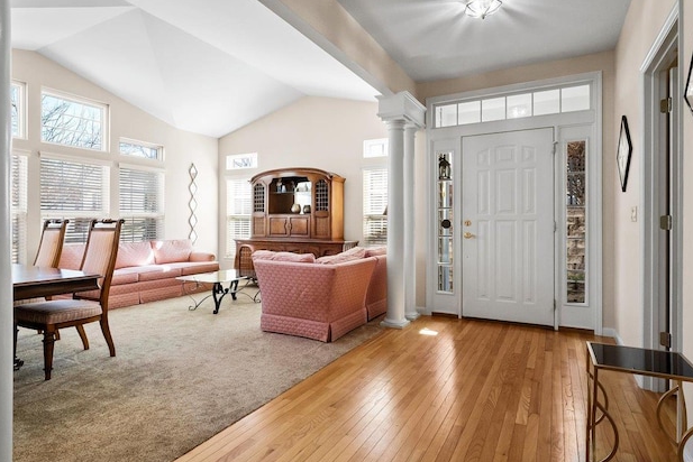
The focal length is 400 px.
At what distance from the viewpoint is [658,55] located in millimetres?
2327

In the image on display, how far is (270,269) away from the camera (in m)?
3.82

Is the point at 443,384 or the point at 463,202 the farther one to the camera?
the point at 463,202

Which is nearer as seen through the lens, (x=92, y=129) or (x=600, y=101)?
(x=600, y=101)

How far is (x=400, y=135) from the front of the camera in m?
4.36

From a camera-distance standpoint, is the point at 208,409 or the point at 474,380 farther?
the point at 474,380

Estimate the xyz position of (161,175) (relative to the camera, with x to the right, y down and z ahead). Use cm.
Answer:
(-320, -96, 686)

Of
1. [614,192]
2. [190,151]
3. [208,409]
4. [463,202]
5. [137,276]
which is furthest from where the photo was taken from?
[190,151]

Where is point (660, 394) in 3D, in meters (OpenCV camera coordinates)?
(2.00, 1.04, 2.54)

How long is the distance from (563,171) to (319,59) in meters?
3.08

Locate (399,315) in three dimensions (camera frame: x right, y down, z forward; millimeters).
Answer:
(570, 915, 4304)

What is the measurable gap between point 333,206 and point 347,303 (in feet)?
8.66

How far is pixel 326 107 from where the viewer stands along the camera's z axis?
22.3ft

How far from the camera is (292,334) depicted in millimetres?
3864

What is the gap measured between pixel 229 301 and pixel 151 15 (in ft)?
11.9

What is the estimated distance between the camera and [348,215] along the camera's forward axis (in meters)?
6.62

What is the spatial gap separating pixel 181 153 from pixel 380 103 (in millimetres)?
4420

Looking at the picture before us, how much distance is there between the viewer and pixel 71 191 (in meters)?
5.67

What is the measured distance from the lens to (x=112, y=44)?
16.1 ft

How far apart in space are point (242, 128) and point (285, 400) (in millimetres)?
6243

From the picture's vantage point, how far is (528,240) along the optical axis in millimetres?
4226

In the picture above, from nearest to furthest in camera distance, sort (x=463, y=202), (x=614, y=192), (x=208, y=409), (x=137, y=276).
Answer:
(x=208, y=409), (x=614, y=192), (x=463, y=202), (x=137, y=276)

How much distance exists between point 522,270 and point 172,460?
12.0ft
